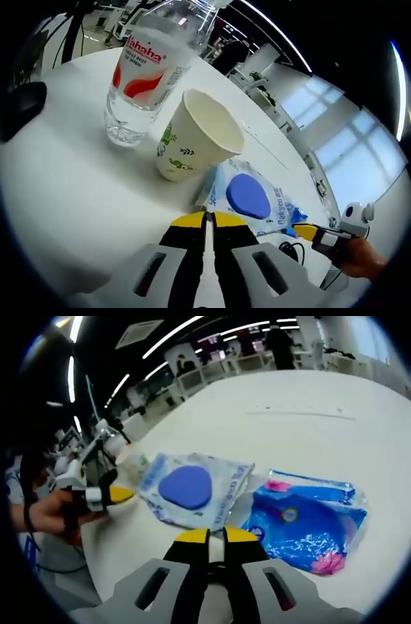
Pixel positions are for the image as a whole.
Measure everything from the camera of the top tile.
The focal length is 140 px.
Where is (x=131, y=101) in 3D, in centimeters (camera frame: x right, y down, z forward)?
(-5.8, -3.8, 8.3)

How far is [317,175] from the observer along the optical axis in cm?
199.3

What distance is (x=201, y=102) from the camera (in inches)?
4.88

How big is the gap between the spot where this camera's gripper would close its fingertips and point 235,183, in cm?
7.8

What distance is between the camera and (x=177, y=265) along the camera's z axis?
1.83 inches

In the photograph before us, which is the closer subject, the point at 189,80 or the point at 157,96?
the point at 157,96

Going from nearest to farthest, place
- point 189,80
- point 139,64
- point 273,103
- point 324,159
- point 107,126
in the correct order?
1. point 139,64
2. point 107,126
3. point 189,80
4. point 324,159
5. point 273,103

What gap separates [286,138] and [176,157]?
1.135m

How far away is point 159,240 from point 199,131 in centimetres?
10.1

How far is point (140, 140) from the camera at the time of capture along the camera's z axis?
0.135m

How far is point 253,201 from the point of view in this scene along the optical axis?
0.199 m

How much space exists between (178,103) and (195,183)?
6.25 inches

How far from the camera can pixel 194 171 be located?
123 millimetres

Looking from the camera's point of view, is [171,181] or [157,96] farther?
[171,181]

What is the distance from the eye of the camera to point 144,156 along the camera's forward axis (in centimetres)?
13.8

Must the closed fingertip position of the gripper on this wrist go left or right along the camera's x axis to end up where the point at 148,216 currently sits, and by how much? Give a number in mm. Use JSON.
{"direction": "left", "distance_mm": 53}

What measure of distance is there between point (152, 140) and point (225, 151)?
0.102 metres

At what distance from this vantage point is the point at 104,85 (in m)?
0.143

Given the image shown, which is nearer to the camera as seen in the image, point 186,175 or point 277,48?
point 186,175

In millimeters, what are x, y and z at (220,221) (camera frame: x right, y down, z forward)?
(8, 52, 92)

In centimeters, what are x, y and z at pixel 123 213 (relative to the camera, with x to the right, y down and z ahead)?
(-7.4, 5.2, 9.1)

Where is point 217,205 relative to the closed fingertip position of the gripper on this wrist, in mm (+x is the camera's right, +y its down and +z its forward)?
(12, 11, 27)

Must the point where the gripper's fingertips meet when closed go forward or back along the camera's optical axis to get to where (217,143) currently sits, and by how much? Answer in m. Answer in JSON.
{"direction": "back", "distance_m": 0.032}

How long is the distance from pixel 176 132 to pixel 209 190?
0.075m

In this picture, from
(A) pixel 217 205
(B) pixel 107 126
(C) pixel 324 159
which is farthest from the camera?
(C) pixel 324 159

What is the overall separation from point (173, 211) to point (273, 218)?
0.193 m

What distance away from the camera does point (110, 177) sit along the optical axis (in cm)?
9.9
